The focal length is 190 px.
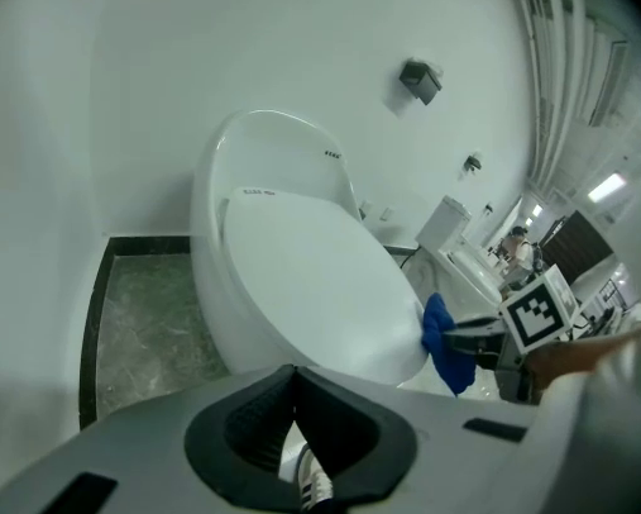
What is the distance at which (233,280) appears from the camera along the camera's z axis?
8.54 inches

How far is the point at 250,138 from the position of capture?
34.5cm

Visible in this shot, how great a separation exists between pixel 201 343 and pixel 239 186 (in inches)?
18.53

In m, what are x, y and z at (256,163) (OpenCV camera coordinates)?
(-0.132, -0.202, 0.374)

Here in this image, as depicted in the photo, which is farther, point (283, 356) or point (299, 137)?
point (299, 137)

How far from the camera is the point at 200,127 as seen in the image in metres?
0.474

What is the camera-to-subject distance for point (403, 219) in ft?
4.815

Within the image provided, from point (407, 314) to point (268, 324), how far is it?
0.802ft

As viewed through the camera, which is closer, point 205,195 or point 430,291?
point 205,195

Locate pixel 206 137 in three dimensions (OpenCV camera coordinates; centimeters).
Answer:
(-35.6, -40.3, 50.6)

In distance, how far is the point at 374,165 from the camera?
960mm

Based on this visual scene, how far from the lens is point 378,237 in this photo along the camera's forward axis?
1458mm

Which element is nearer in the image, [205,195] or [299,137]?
[205,195]

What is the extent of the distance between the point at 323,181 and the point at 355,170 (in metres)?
0.503

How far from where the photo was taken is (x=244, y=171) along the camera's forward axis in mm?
357

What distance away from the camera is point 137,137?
1.223 ft

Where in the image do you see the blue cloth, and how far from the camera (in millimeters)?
(438, 346), 259 millimeters

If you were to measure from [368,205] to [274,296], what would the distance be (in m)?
1.063
